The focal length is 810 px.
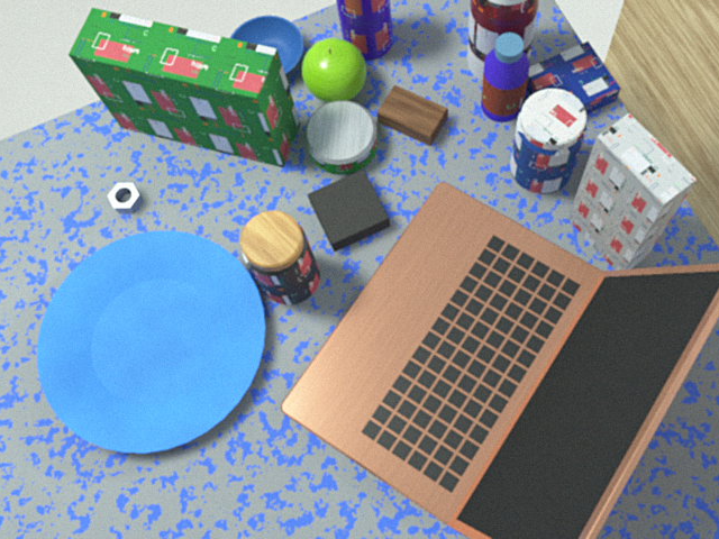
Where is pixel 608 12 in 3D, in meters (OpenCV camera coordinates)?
(0.534, -0.552, 1.714)

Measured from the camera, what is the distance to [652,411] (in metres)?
0.66

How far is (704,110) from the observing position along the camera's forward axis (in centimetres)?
125.9

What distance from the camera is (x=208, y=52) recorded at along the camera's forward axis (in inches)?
33.63

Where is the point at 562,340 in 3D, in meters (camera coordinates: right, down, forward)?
(0.215, 0.076, 0.851)

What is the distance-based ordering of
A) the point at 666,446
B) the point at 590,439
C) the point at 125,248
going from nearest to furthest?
the point at 590,439 < the point at 666,446 < the point at 125,248

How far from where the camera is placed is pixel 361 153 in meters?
0.93

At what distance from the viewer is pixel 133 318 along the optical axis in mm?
918

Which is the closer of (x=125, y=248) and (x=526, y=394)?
(x=526, y=394)

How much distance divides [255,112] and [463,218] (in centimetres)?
25.7

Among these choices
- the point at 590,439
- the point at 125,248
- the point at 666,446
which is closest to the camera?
the point at 590,439

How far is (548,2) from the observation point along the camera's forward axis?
1.02 m

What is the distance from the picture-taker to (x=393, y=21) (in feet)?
3.38

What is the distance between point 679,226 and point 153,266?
0.60 m

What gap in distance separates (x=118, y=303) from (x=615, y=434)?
21.88 inches

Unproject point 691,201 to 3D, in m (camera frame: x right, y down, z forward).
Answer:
(0.596, -0.122, 1.425)

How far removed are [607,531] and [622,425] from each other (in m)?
0.17

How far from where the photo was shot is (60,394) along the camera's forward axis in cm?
88.1

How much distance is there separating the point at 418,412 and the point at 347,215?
0.23m

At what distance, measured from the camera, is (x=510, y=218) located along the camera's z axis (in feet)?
3.02

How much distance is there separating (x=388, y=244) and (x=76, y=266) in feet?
1.15
